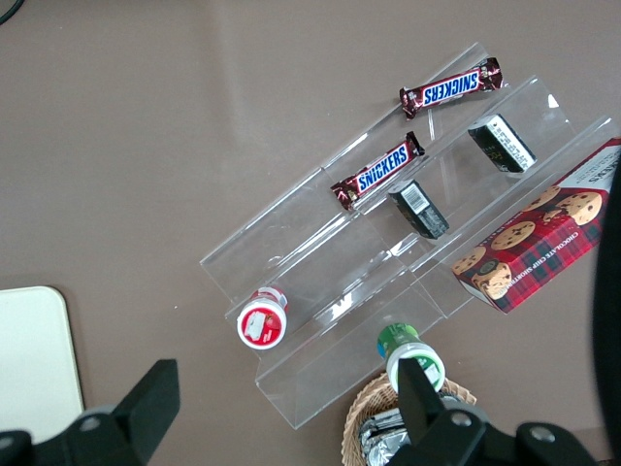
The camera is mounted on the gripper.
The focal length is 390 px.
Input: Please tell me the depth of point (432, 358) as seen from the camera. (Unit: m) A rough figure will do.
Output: about 0.35 metres
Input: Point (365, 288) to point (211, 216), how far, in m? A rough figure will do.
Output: about 0.25 metres
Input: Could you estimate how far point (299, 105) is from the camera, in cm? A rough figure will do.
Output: about 57 centimetres
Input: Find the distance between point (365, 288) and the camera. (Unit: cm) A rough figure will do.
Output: about 53 centimetres
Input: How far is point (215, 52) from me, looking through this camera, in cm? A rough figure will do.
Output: about 56 centimetres
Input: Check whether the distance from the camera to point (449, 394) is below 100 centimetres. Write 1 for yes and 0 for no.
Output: 1
